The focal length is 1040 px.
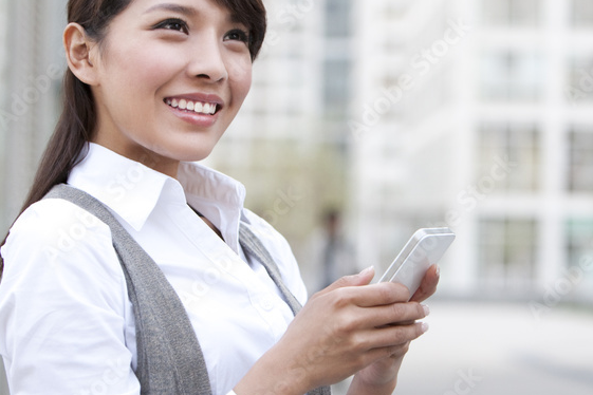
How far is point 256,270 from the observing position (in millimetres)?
1561

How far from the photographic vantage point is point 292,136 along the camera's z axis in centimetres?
5655

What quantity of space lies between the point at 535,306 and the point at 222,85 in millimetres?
33861

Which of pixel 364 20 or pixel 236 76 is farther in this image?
pixel 364 20

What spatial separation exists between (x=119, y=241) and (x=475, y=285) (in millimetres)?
41551

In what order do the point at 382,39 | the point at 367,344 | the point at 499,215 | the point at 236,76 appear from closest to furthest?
the point at 367,344 < the point at 236,76 < the point at 499,215 < the point at 382,39

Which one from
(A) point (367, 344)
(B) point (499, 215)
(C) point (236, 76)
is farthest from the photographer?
(B) point (499, 215)

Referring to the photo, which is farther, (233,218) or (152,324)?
(233,218)

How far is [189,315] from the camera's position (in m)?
1.29

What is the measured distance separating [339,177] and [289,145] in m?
3.09

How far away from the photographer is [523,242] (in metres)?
42.6

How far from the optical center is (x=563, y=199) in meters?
42.7

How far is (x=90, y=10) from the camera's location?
1.38m

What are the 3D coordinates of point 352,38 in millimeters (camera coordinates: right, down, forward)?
(4298, -12143, 79934)

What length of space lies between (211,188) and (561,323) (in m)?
25.0

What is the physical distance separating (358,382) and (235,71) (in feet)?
1.53

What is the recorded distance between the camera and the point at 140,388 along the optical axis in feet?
3.94

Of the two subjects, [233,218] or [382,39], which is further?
[382,39]

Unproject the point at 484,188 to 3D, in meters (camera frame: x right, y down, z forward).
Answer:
(7.67, -0.37, 42.15)

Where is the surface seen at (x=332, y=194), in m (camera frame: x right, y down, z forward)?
(1.78, -0.13, 51.35)

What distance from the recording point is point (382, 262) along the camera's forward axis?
2277 inches

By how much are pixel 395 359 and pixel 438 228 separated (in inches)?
9.9

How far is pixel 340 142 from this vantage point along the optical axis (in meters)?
76.8
